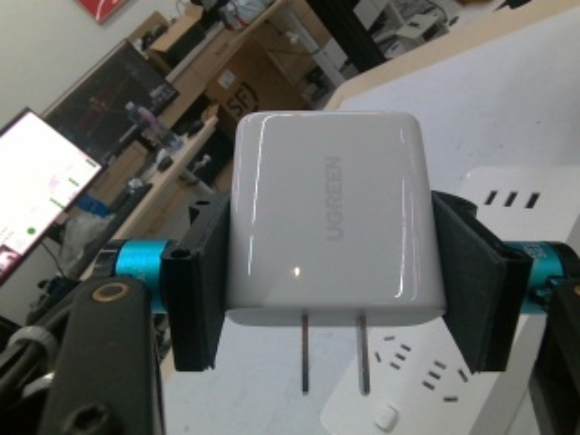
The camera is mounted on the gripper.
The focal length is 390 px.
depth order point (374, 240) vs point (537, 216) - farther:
point (537, 216)
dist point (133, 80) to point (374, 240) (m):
1.90
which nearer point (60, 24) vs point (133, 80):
point (133, 80)
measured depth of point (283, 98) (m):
2.85
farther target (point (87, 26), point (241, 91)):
point (87, 26)
